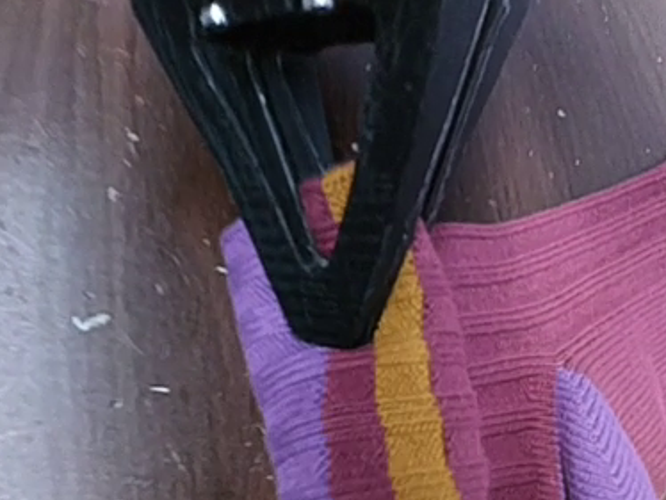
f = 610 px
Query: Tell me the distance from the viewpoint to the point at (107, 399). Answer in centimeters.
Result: Measured from the camera, the point at (107, 399) is 12.2cm away.
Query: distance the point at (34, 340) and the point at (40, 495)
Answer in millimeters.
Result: As the crow flies, the point at (34, 340) to the point at (40, 495) is 34mm.
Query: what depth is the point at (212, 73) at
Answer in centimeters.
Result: From the viewpoint of this photo, the point at (212, 73) is 10.4cm away.
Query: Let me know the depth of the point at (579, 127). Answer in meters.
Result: From the viewpoint of this photo, the point at (579, 127) is 0.186m away.
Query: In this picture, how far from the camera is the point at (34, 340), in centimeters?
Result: In camera coordinates, the point at (34, 340) has a depth of 12.2cm.
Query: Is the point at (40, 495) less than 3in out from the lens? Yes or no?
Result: No
